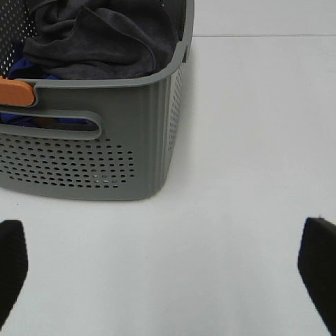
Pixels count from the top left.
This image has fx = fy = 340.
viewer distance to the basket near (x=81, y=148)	345 mm
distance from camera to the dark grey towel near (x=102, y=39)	471 mm
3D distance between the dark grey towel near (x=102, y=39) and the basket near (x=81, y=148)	202 mm
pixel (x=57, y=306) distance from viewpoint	353 mm
